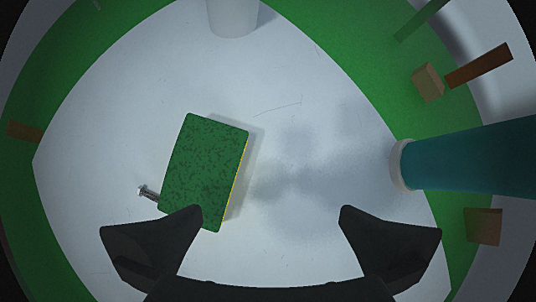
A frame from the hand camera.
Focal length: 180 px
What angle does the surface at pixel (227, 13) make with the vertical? approx. 0°
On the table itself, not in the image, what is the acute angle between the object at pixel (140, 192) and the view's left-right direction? approx. 18°
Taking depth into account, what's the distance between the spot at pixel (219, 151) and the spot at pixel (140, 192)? approx. 4.6 inches
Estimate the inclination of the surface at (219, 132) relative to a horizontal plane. approx. 0°
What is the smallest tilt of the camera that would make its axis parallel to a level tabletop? approx. 79°
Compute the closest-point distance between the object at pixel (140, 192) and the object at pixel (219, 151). approx. 0.4 inches
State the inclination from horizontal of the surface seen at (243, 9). approx. 90°
